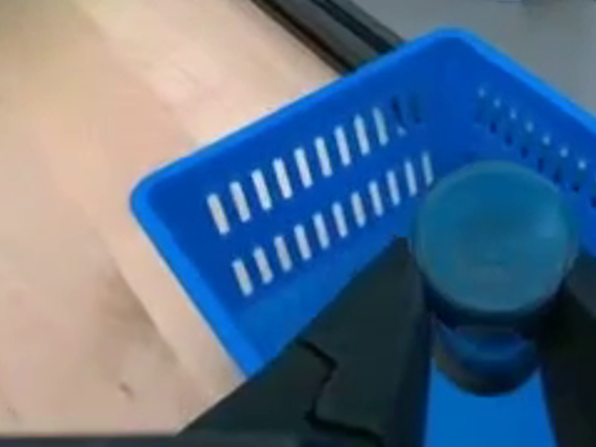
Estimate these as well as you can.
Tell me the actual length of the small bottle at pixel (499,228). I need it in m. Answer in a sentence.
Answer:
The real-world length of the small bottle at pixel (499,228) comes to approximately 0.029 metres.
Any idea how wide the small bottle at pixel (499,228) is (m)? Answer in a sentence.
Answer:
Measured across, the small bottle at pixel (499,228) comes to 0.015 metres.
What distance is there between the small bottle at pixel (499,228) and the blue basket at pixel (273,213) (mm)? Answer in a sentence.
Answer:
The distance of the small bottle at pixel (499,228) from the blue basket at pixel (273,213) is about 150 millimetres.
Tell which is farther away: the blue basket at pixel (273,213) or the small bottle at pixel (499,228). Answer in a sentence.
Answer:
Comparing the small bottle at pixel (499,228) and the blue basket at pixel (273,213), the more distant object is the blue basket.
